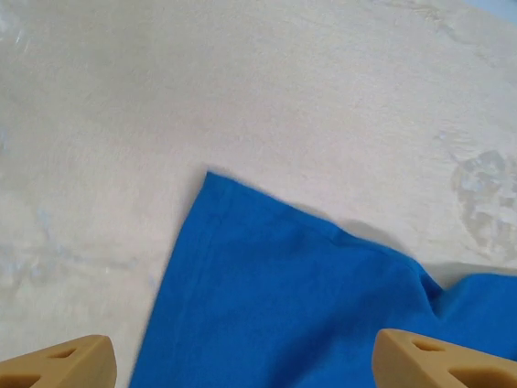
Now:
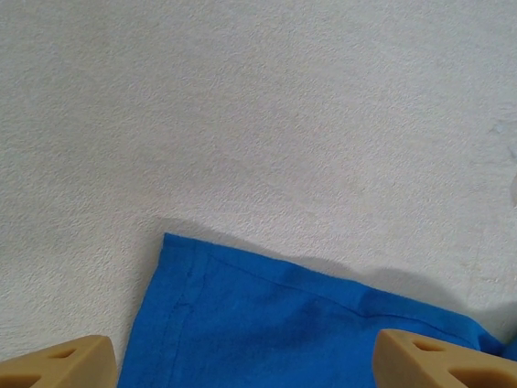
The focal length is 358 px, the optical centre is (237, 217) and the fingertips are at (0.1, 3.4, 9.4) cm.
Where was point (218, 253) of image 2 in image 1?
[241, 189]
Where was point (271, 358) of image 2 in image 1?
[271, 265]
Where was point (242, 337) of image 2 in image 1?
[252, 247]
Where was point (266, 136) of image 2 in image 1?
[276, 122]
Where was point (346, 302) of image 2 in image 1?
[326, 234]
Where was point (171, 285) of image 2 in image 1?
[209, 203]
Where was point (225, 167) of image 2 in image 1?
[248, 138]
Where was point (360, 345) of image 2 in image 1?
[335, 266]
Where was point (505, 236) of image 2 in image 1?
[447, 213]
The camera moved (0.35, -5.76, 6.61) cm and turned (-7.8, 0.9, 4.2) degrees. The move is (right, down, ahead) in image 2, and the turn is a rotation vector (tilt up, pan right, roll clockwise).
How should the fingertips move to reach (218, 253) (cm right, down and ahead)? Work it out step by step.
In image 1: (241, 189)
Lens distortion: small
Without the rotation = (241, 189) rotated by (7.8, -0.9, -4.2) degrees = (231, 139)
Disparity in y = 139 - 253 = -114 px
Pixels from centre = 139 - 217 = -78 px
Depth = (focal length * move down - pixels from centre * move ahead) / disparity = (358 * (-5.76) - (-78) * 6.61) / (-114) = (-2062.08 - (-515.58)) / (-114) = -1546.5 / (-114) = 13.6 cm
Right of the camera = (x - centre x) * depth / focal length = (218 - 237) * 13.6 / 358 = -0.7 cm
Down from the camera = (y - centre y) * depth / focal length = (253 - 217) * 13.6 / 358 = 1.4 cm
Offset = (right, down, depth) - fingertips = (-0.7, 1.4, 13.6) - (0.1, 3.4, 9.4) = (-0.8, -2.0, 4.2) cm
Would closing now pinch that exact spot? no
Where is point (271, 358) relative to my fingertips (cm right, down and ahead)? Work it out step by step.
In image 1: (271, 265)
Lens distortion: small
Without the rotation = (271, 265) rotated by (7.8, -0.9, -4.2) degrees = (267, 214)
Disparity in y = 214 - 358 = -144 px
Pixels from centre = 214 - 217 = -3 px
Depth = (focal length * move down - pixels from centre * move ahead) / disparity = (358 * (-5.76) - (-3) * 6.61) / (-144) = (-2062.08 - (-19.83)) / (-144) = -2042.25 / (-144) = 14.2 cm
Right of the camera = (x - centre x) * depth / focal length = (271 - 237) * 14.2 / 358 = 1.3 cm
Down from the camera = (y - centre y) * depth / focal length = (358 - 217) * 14.2 / 358 = 5.6 cm
Offset = (right, down, depth) - fingertips = (1.3, 5.6, 14.2) - (0.1, 3.4, 9.4) = (1.2, 2.2, 4.8) cm
Would closing now pinch that exact spot? no
